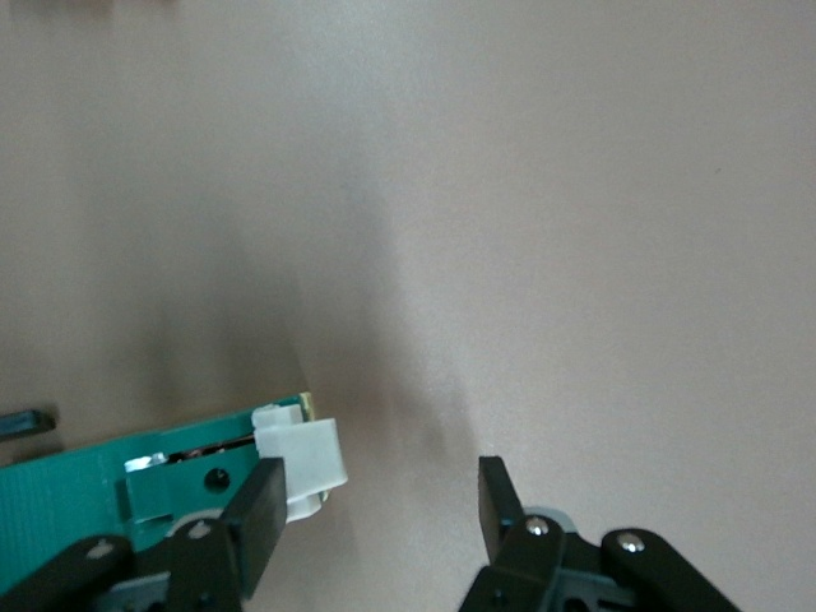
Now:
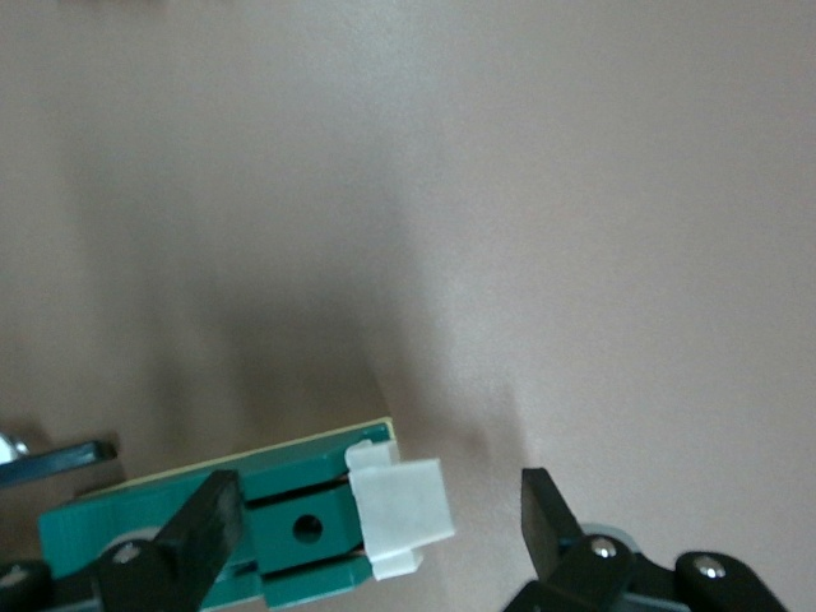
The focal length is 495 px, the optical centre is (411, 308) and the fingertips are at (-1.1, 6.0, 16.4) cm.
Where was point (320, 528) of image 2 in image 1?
[228, 480]
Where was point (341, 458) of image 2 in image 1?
[248, 418]
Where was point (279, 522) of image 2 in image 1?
[192, 474]
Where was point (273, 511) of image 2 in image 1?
[187, 465]
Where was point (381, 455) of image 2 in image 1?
[284, 416]
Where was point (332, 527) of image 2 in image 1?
[237, 479]
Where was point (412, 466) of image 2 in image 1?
[309, 424]
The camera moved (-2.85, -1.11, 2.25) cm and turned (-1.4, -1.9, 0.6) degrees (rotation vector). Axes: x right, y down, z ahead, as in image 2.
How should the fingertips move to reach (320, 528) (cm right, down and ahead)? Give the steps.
Same point in image 1: (228, 480)
Lens distortion: small
Corrected for the turn = (228, 480) rotated by (1.4, 1.9, -0.6) degrees = (250, 466)
Disparity in x = 250 - 320 = -70 px
Pixels from centre = 250 - 411 = -161 px
Depth = (focal length × move right - pixels from centre × move ahead) / disparity = (495 × (-2.85) - (-161) × 2.25) / (-70) = (-1410.75 - (-362.25)) / (-70) = -1048.5 / (-70) = 15.0 cm
Right of the camera = (x - centre x) × depth / focal length = (320 - 411) × 15.0 / 495 = -2.8 cm
Down from the camera = (y - centre y) × depth / focal length = (528 - 308) × 15.0 / 495 = 6.7 cm
From the fingertips = (right, down, depth) - fingertips = (-2.8, 6.7, 15.0) - (-1.1, 6.0, 16.4) = (-1.7, 0.7, -1.4) cm
Between the fingers? yes
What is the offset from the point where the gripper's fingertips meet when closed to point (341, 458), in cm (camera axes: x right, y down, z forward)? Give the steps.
Same point in image 1: (248, 418)
Lens distortion: small
Corrected for the turn = (248, 418) rotated by (1.4, 1.9, -0.6) degrees = (268, 406)
Disparity in x = 268 - 341 = -73 px
Pixels from centre = 268 - 411 = -143 px
Depth = (focal length × move right - pixels from centre × move ahead) / disparity = (495 × (-2.85) - (-143) × 2.25) / (-73) = (-1410.75 - (-321.75)) / (-73) = -1089 / (-73) = 14.9 cm
Right of the camera = (x - centre x) × depth / focal length = (341 - 411) × 14.9 / 495 = -2.1 cm
Down from the camera = (y - centre y) × depth / focal length = (458 - 308) × 14.9 / 495 = 4.5 cm
From the fingertips = (right, down, depth) - fingertips = (-2.1, 4.5, 14.9) - (-1.1, 6.0, 16.4) = (-1.0, -1.5, -1.5) cm
Between the fingers? maybe
